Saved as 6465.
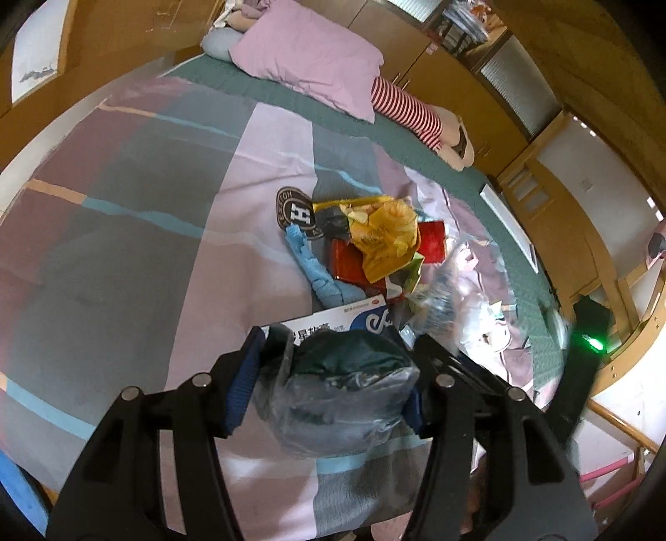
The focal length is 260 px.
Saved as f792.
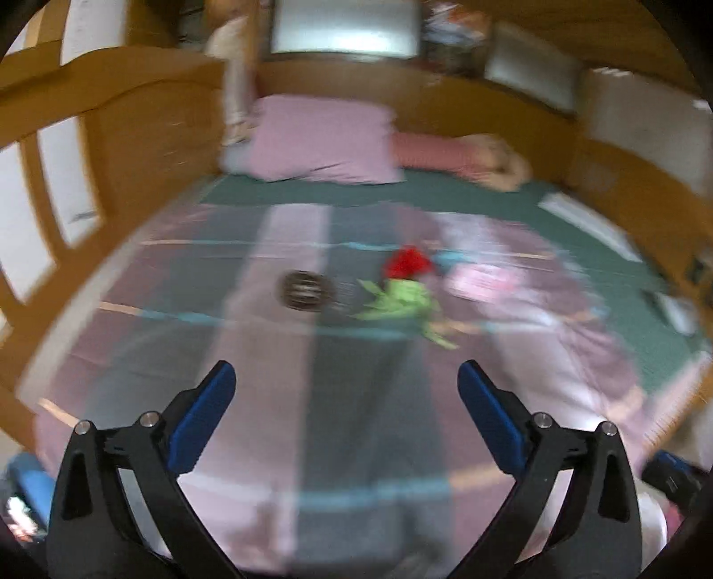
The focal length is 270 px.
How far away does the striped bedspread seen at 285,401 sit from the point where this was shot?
26.3 cm

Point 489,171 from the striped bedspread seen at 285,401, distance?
111.1 cm

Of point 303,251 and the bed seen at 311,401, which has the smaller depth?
The bed seen at 311,401

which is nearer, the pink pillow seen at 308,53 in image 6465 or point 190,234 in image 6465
Point 190,234 in image 6465

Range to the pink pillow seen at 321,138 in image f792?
79.3 cm

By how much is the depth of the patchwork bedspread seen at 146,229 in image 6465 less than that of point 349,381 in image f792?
8.3 cm

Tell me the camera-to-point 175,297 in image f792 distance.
36.8 cm

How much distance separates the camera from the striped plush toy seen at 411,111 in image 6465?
85.9 cm

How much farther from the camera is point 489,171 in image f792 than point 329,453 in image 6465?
85.4 cm

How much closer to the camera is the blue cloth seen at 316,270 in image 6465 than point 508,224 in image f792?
38.5 cm

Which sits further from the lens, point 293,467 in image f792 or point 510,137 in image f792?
Point 510,137 in image f792

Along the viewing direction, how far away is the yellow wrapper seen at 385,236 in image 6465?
28.6 cm

